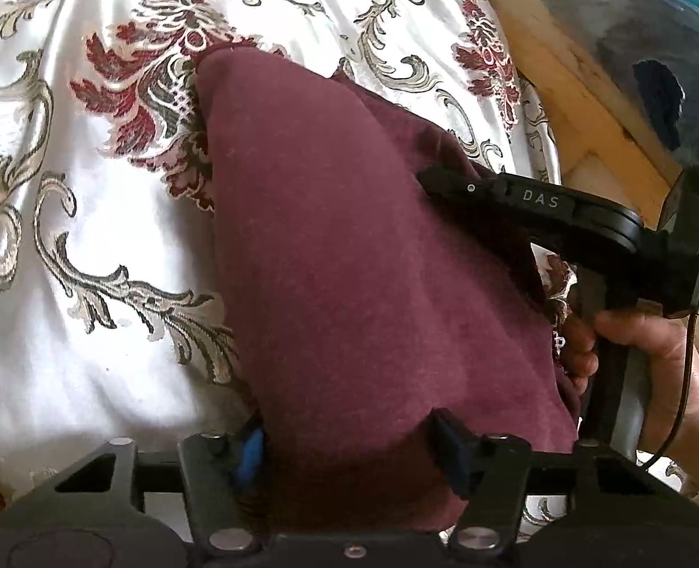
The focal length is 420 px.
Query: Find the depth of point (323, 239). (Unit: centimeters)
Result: about 16.0 cm
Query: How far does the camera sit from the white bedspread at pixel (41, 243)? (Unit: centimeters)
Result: about 14.0 cm
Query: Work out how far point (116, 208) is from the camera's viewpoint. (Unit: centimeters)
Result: about 17.5 cm
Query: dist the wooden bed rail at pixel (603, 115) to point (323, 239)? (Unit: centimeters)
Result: about 49.2 cm
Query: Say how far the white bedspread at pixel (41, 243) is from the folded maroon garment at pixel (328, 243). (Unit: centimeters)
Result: about 12.1 cm
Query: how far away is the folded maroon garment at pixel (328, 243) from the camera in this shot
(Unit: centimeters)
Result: about 16.0 cm
